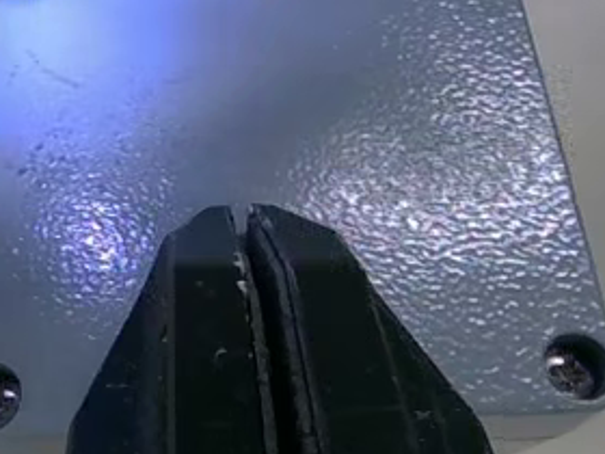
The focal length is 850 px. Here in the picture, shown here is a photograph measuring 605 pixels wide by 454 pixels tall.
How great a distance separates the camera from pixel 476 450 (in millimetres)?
70

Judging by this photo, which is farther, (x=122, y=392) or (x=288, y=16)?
(x=288, y=16)

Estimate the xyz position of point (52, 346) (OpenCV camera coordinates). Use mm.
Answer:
(-29, 14, 97)

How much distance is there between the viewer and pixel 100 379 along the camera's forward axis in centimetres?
7.3

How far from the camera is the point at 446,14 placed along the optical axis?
0.12 metres

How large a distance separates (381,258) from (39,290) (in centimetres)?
4.1

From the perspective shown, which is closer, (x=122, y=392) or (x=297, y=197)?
(x=122, y=392)

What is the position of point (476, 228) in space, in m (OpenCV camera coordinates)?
(0.020, 0.000, 0.106)

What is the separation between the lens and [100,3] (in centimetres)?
11.6

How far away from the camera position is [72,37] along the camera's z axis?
0.372ft

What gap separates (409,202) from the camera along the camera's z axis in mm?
107

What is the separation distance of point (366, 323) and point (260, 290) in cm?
1.6

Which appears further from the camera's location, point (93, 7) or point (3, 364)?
point (93, 7)

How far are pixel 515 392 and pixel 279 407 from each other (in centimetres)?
3.8

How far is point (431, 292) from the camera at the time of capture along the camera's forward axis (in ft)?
0.34

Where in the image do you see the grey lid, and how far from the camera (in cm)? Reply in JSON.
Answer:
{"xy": [290, 158], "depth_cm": 10.7}

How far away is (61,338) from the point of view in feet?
0.32

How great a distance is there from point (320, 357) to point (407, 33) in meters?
0.06
